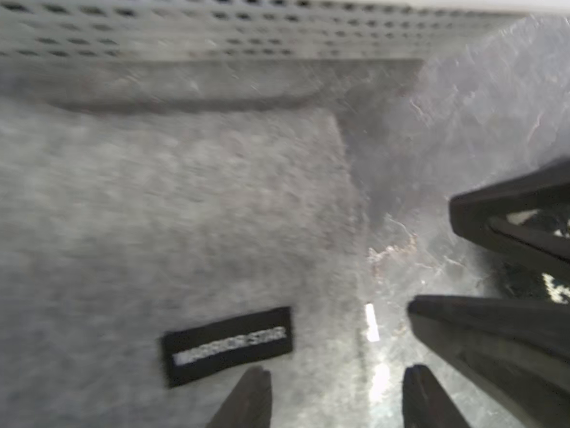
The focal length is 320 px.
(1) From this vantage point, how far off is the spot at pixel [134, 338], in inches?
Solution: about 6.4 in
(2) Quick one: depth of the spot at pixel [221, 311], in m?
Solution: about 0.174 m
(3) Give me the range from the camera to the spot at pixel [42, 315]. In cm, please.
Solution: about 15.6 cm
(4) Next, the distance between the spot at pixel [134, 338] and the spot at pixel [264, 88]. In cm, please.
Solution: about 14.1 cm
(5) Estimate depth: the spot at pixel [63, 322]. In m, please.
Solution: about 0.158 m
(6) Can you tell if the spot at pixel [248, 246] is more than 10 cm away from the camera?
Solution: yes
